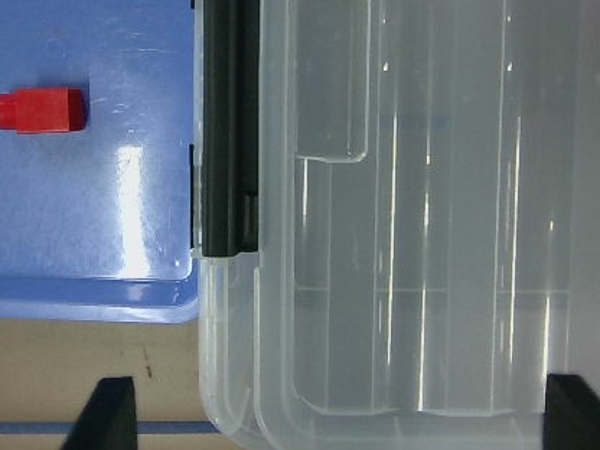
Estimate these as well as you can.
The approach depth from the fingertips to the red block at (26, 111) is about 31.1cm.
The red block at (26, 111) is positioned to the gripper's left.
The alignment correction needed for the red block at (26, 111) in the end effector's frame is 19.7cm to the left and 4.6cm up.
